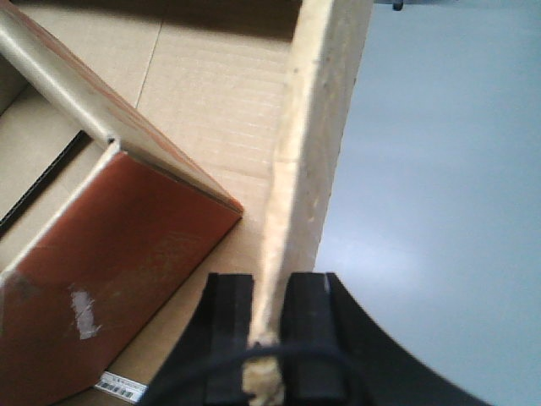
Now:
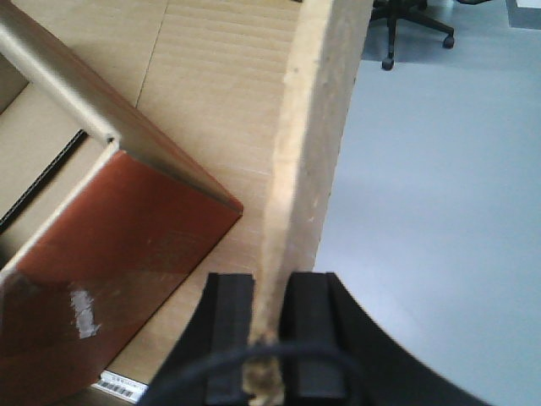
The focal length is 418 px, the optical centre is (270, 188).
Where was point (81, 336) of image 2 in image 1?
[81, 337]
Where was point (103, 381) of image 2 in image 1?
[103, 382]
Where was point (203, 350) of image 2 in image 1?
on the gripper
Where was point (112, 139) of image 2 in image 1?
[112, 140]
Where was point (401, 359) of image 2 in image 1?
on the gripper
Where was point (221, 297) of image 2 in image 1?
on the gripper
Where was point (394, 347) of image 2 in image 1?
on the gripper
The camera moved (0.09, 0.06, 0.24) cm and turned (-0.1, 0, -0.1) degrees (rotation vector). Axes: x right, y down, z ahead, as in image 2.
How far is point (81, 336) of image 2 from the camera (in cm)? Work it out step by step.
Same point in image 1: (81, 337)
Lens distortion: small
With the camera's turn undone = (81, 337) rotated by (0.1, 0, 0.1) degrees = (81, 336)
Parallax in x = 81 − 81 = 0 px, too small to triangulate
Depth by eye ≈ 24.5 cm
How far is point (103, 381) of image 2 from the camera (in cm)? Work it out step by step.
Same point in image 1: (103, 382)
Lens distortion: small
With the camera's turn undone = (103, 382) rotated by (0.1, 0, 0.1) degrees = (103, 381)
Parallax in x = 103 − 103 = 0 px, too small to triangulate
Depth by eye ≈ 28.3 cm
